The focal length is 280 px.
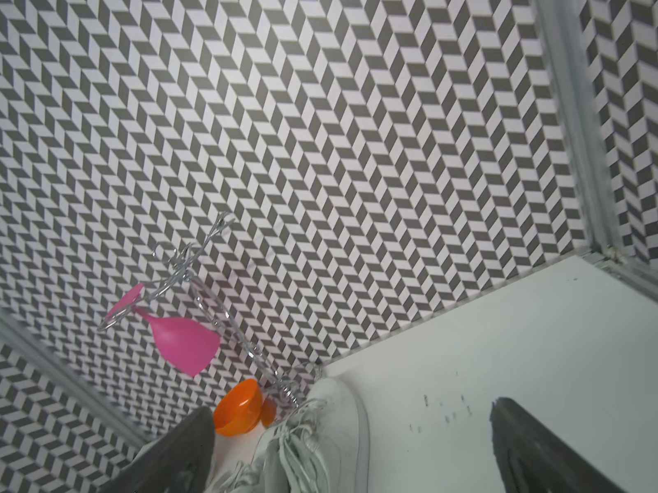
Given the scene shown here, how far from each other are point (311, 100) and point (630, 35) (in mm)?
388

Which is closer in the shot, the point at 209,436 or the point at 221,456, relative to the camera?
the point at 209,436

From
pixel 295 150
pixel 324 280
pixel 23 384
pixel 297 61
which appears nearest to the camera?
pixel 297 61

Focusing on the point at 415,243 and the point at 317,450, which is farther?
the point at 415,243

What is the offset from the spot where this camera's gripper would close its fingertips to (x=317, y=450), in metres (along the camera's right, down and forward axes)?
(-0.013, 0.143, 0.184)

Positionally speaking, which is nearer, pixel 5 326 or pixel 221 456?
pixel 221 456

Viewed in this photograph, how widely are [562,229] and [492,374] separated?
0.283 m

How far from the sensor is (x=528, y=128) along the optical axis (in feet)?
1.406

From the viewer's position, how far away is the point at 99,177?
0.505 m

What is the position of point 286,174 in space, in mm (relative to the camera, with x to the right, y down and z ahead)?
(-73, -115, 482)

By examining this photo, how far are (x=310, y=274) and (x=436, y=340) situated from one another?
0.824 feet

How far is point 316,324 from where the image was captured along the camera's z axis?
58.0 centimetres

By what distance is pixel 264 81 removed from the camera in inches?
16.95

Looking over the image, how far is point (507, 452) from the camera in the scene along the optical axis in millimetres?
79

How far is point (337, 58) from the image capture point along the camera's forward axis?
416 millimetres

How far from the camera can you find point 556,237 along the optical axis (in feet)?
1.575

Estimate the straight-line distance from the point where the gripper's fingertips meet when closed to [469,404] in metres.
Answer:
0.342

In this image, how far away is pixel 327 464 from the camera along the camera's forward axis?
0.268 meters

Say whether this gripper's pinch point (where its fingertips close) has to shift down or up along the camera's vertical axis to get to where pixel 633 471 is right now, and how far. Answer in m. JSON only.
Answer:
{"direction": "down", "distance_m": 0.128}

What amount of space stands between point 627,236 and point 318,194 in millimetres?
491

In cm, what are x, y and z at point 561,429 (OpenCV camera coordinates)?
(24.0, 17.7, 27.8)

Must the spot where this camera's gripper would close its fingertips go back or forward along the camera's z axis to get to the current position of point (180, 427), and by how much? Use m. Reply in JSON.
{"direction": "back", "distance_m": 0.018}

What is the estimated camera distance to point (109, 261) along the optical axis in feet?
1.853

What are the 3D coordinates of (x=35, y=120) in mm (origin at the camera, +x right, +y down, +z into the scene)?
(-495, -197, 473)

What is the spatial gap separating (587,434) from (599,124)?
1.266 feet

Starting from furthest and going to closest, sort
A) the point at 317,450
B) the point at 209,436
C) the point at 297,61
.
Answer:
1. the point at 297,61
2. the point at 317,450
3. the point at 209,436

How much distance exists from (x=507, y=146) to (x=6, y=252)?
96.7 cm
